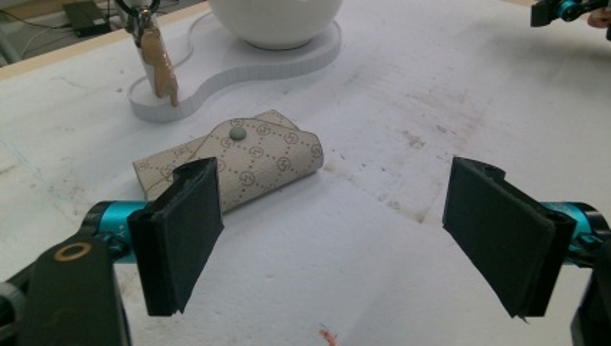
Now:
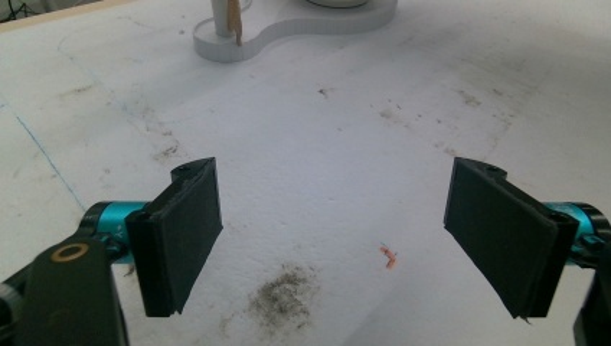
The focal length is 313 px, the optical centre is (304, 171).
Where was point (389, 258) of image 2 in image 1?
[329, 343]
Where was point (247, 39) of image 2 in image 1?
[184, 97]
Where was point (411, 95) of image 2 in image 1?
[355, 142]
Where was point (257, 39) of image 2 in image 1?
[195, 95]
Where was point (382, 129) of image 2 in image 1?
[325, 185]
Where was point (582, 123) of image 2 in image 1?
[523, 155]
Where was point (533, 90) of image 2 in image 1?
[476, 122]
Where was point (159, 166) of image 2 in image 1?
hidden
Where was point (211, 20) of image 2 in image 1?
[146, 79]
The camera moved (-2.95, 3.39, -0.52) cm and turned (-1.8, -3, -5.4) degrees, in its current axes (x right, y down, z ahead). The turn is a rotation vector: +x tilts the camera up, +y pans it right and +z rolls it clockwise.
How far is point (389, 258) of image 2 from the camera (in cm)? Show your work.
Match in image 1: (329, 343)
Lens distortion: small
Without the rotation = (329, 343) rotated by (1.8, 3, 5.4) degrees = (329, 333)
Shift in y = 333 - 258 = 75 px
Pixels from centre = 333 - 171 = 162 px
Depth = (focal length * move down - pixels from centre * move ahead) / shift = (313 * 3.39 - 162 * (-0.52)) / 75 = (1061.07 - (-84.24)) / 75 = 1145.31 / 75 = 15.3 cm
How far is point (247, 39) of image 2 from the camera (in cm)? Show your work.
Match in image 1: (184, 97)
Lens distortion: small
Without the rotation = (184, 97) rotated by (1.8, 3, 5.4) degrees = (209, 78)
Shift in y = 78 - 39 = 39 px
Pixels from centre = 78 - 171 = -93 px
Depth = (focal length * move down - pixels from centre * move ahead) / shift = (313 * 3.39 - (-93) * (-0.52)) / 39 = (1061.07 - 48.36) / 39 = 1012.71 / 39 = 26.0 cm
